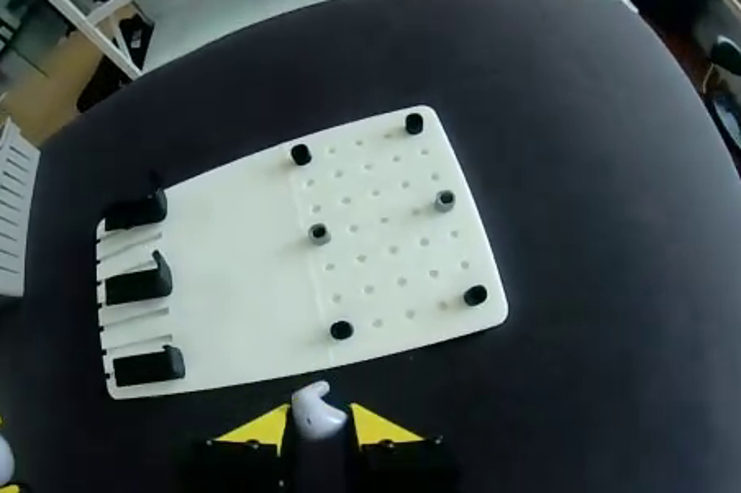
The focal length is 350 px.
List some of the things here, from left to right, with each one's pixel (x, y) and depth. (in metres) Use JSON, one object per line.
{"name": "black plastic clip", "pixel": [156, 282], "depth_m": 0.212}
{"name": "black plastic clip", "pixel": [168, 364], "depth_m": 0.188}
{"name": "white pegboard", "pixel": [363, 239], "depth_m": 0.212}

